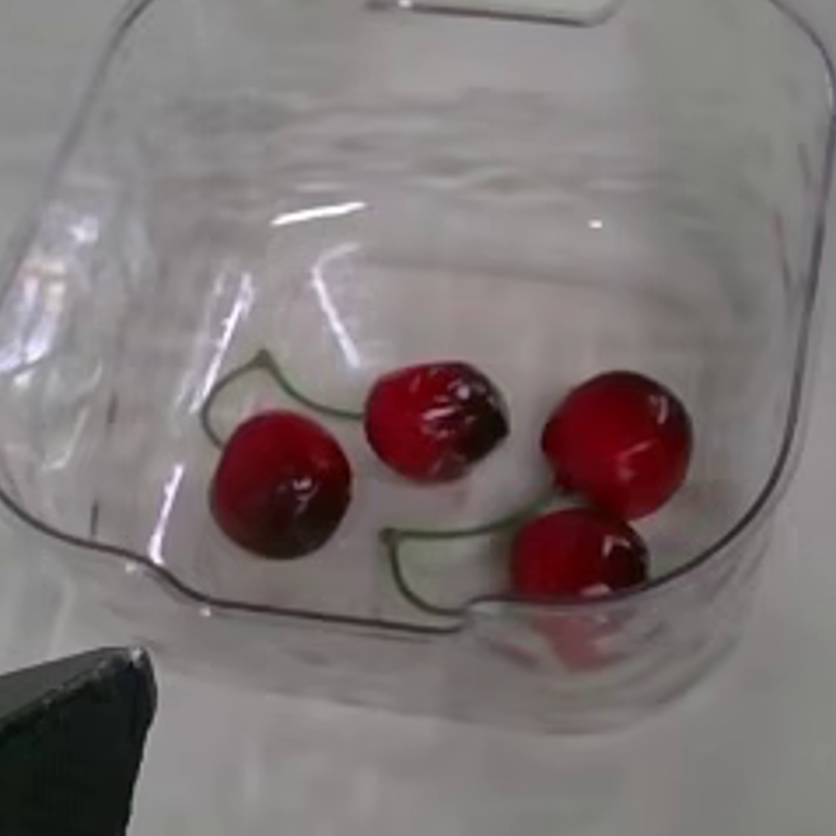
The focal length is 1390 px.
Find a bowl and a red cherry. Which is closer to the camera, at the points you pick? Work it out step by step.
Bowl: pixel (330, 180), depth ~ 35.8 cm
Red cherry: pixel (285, 470), depth ~ 29.7 cm
Comparison: 29.7 < 35.8
Closer: red cherry
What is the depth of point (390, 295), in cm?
34.2
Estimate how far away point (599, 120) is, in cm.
36.4
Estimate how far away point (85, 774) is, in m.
0.087
